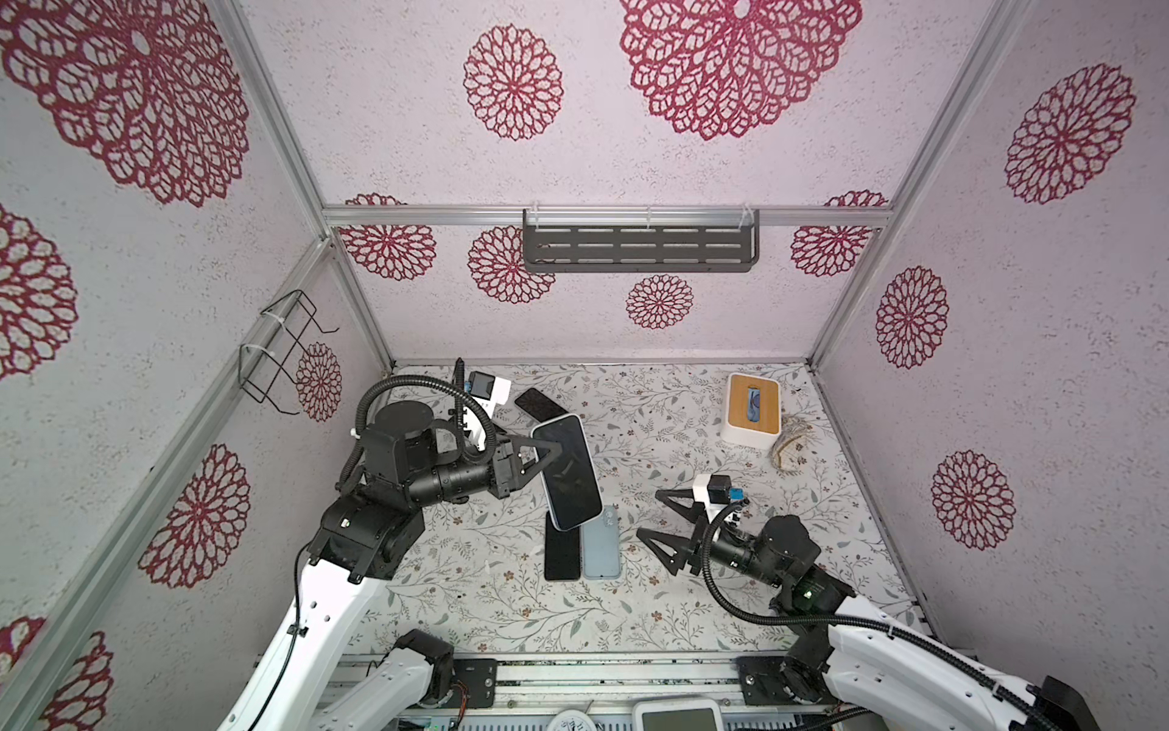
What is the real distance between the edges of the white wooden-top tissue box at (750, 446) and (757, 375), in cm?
18.9
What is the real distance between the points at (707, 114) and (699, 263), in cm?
26.6
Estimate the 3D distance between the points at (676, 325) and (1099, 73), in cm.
78.0
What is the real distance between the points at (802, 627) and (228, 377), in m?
0.897
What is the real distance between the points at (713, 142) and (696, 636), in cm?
90.9
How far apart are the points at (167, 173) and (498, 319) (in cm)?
66.5
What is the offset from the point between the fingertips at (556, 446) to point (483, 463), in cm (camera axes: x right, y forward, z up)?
-8.1, -6.8, -1.4
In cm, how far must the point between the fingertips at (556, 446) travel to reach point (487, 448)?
11.0
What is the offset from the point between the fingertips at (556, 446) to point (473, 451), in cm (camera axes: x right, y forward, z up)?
-9.3, -6.3, 0.0
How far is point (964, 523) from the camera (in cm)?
81.4
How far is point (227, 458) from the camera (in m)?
0.720
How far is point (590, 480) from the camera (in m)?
0.622
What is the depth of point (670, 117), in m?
0.816
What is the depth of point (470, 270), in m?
1.062
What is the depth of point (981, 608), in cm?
77.4
